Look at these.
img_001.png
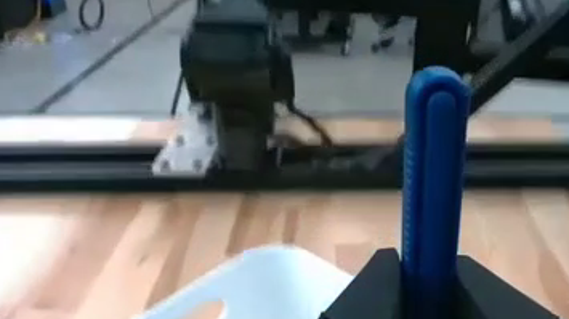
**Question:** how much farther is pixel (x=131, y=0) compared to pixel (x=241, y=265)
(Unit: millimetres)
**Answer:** ~4656 millimetres.

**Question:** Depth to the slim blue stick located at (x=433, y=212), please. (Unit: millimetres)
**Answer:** ~88 millimetres.

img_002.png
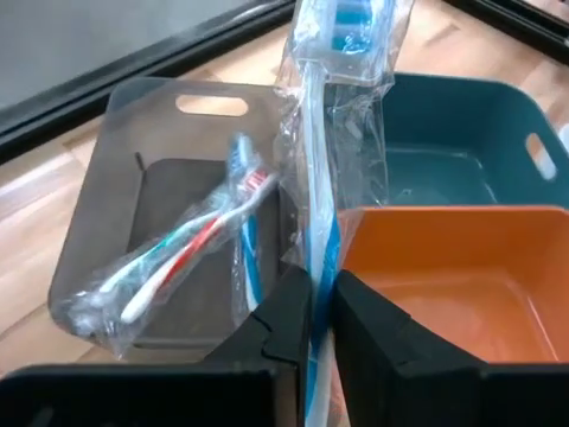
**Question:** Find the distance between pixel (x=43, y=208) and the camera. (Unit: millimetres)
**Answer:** ~313 millimetres.

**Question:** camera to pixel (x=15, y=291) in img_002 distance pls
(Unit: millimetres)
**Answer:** ~273 millimetres.

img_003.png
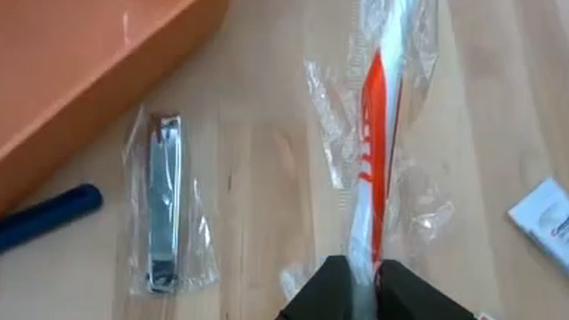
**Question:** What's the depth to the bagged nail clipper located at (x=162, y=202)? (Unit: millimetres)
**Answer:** ~206 millimetres.

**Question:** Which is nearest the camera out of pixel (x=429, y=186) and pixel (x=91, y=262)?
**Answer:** Pixel (x=91, y=262).

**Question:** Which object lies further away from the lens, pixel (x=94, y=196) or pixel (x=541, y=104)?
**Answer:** Pixel (x=541, y=104).

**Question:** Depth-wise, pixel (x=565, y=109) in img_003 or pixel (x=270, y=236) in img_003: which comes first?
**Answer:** Pixel (x=270, y=236) in img_003.

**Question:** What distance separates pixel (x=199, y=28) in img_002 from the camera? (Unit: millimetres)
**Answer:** ~468 millimetres.

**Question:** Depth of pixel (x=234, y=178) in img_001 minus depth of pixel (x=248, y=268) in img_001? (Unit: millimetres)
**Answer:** ~217 millimetres.

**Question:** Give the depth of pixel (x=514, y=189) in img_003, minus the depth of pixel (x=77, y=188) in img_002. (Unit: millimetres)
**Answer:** -99 millimetres.

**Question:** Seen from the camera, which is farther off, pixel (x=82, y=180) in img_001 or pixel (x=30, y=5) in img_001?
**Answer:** Pixel (x=30, y=5) in img_001.

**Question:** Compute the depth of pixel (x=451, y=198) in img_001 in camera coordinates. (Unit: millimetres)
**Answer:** ~87 millimetres.

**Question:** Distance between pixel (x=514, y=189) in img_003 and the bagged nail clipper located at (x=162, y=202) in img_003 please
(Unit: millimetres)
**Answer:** ~178 millimetres.

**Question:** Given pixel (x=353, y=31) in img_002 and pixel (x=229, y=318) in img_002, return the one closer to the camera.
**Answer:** Pixel (x=353, y=31) in img_002.

